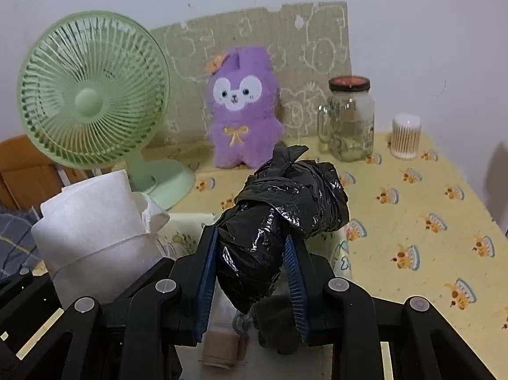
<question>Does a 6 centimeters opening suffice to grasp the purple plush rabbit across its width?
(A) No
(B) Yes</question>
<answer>(A)</answer>
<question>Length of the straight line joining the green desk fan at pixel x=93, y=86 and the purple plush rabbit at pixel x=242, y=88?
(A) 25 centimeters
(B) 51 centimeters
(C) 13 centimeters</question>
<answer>(A)</answer>
